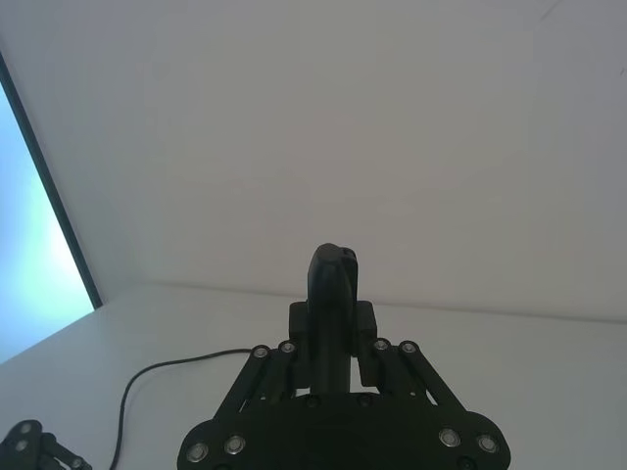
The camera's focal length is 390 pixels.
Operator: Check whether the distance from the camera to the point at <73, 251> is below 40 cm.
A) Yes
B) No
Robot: B)
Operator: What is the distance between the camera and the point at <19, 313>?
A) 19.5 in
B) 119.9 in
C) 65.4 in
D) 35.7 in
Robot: D)
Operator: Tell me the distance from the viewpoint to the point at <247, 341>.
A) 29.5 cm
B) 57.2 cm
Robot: B)
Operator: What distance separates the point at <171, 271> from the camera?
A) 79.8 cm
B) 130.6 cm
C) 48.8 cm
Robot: A)
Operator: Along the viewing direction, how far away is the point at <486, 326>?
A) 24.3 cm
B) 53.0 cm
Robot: B)
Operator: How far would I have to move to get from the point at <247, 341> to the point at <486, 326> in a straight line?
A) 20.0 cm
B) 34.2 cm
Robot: B)
